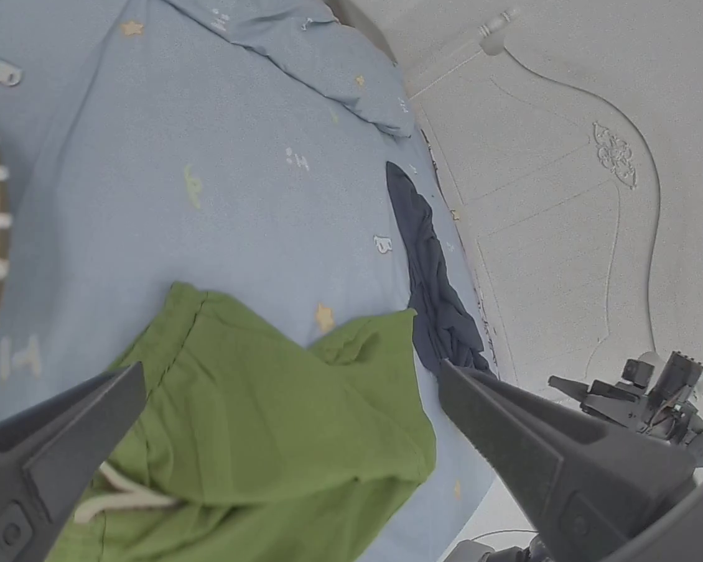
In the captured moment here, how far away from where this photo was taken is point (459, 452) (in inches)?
24.05

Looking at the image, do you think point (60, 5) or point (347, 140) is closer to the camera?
point (60, 5)

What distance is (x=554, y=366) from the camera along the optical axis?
885mm

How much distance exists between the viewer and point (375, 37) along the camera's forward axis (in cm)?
125.7

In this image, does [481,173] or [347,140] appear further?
[481,173]

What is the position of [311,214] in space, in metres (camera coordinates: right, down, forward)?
(-0.056, -0.096, 0.455)

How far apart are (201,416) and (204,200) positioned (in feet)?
0.70

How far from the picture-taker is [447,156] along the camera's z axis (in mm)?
1132

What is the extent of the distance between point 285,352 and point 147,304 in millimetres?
136

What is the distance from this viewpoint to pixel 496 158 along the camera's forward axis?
1.01m

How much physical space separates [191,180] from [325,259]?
21.2 cm

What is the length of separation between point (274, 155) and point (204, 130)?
0.380 ft

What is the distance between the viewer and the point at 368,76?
0.70m

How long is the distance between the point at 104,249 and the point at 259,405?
0.18m

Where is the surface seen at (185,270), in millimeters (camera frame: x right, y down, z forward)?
(-151, -6, 273)

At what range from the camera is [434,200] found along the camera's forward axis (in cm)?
96.9

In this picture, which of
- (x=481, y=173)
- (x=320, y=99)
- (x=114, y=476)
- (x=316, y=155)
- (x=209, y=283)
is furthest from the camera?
(x=481, y=173)

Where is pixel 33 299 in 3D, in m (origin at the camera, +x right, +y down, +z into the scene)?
(-0.217, 0.026, 0.160)

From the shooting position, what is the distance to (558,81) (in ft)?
2.88

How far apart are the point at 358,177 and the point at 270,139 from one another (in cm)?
22.3

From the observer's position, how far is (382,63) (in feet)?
2.66

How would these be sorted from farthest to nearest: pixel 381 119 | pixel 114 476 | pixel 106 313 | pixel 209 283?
pixel 381 119, pixel 209 283, pixel 106 313, pixel 114 476
